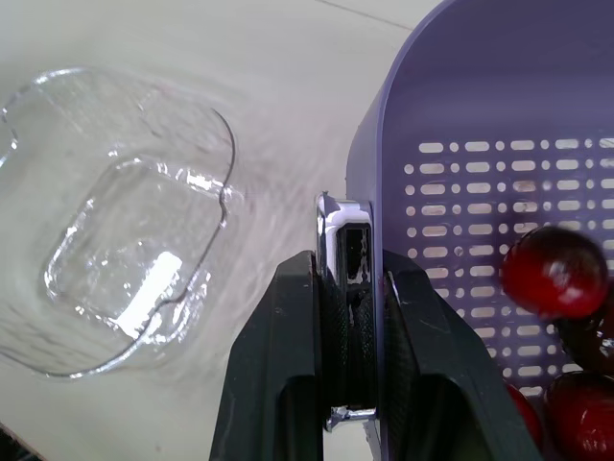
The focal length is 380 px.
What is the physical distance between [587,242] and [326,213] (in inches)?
4.24

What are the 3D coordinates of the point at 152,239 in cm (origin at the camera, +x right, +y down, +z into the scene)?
(-10.9, 0.6, 26.1)

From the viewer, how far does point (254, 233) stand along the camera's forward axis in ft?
0.834

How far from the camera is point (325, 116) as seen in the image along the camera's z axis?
28.5 centimetres

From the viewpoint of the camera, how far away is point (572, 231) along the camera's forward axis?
13.1 centimetres

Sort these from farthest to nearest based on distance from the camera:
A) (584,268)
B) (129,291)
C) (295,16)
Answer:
(295,16) > (129,291) > (584,268)

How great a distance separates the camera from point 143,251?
0.259 m

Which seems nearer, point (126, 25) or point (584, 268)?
point (584, 268)

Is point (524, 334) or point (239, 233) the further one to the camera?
point (239, 233)

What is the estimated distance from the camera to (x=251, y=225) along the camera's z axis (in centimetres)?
25.7

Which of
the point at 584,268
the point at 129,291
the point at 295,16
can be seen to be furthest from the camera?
the point at 295,16

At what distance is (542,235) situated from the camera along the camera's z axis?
0.131m

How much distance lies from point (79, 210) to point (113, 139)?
62 mm

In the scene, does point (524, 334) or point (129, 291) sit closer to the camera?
point (524, 334)

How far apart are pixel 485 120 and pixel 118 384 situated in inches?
9.57

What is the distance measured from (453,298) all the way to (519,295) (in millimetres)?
22

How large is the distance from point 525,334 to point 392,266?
9.7cm

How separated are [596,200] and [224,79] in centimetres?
26.7

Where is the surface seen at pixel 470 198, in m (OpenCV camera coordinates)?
(0.063, -0.013, 0.143)

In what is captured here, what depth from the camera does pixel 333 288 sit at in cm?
7.4

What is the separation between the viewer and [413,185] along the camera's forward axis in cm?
13.9

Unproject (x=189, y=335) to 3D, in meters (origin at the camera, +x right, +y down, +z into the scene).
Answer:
(-0.074, 0.065, 0.234)

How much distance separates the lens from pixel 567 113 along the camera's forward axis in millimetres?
142
